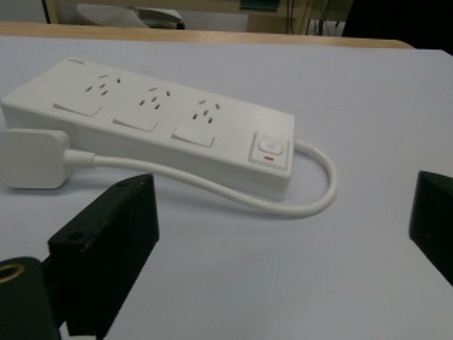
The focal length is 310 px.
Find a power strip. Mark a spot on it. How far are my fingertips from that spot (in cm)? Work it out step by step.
Where the fingertips would meet: pixel (276, 190), depth ≈ 11.4 cm
Power strip: pixel (128, 115), depth ≈ 23.0 cm
Ahead = object depth - fingertip depth = 23.0 - 11.4 = 11.6 cm
Right of the fingertips ≈ -10.2 cm
Down from the fingertips ≈ -4.9 cm
Total distance = √(ahead² + right² + down²) = √(11.6² + (-10.2)² + (-4.9)²) = 16.2 cm
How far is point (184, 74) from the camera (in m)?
0.349
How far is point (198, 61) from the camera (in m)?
0.380
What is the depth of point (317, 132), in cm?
31.5
